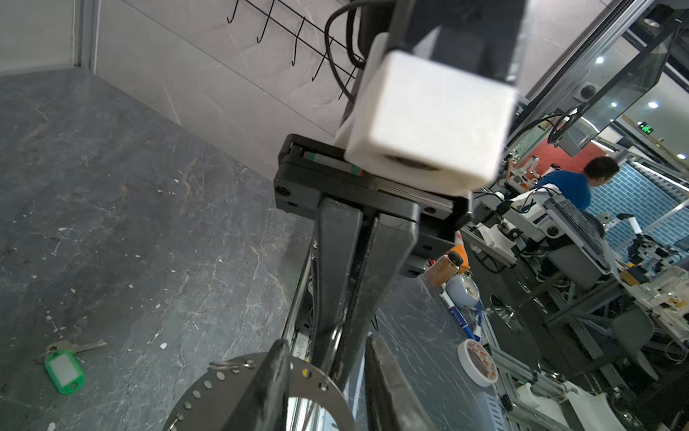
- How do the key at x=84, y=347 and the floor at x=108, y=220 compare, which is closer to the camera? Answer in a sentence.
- Depth-wise, of the key at x=84, y=347 and the floor at x=108, y=220, the nearer is the key.
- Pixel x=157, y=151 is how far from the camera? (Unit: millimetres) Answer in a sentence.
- Looking through the camera, pixel x=157, y=151 is about 584 mm away.
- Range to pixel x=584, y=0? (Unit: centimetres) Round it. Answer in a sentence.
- The estimated depth of pixel x=584, y=0 from the camera is 54 cm.
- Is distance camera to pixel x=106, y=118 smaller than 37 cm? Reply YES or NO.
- NO
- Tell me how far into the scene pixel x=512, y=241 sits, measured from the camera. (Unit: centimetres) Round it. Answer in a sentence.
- The camera is separated from pixel x=512, y=241 by 127 cm.
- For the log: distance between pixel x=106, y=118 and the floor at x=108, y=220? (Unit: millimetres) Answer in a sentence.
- The real-world distance between pixel x=106, y=118 and the floor at x=108, y=220 is approximately 290 mm.
